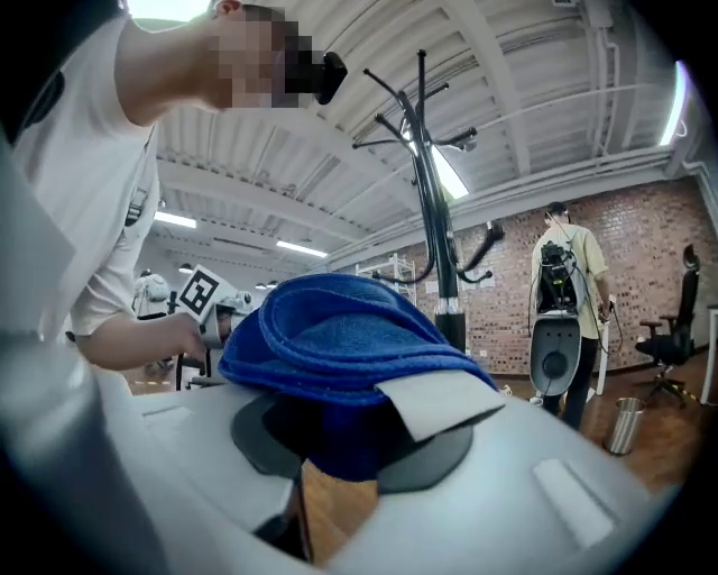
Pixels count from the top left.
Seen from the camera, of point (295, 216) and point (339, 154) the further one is point (295, 216).
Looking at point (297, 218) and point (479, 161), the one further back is point (297, 218).
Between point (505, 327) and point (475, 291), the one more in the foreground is point (505, 327).
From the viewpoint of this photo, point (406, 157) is 1.78 m away.
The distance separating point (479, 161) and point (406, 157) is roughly 0.98 m.
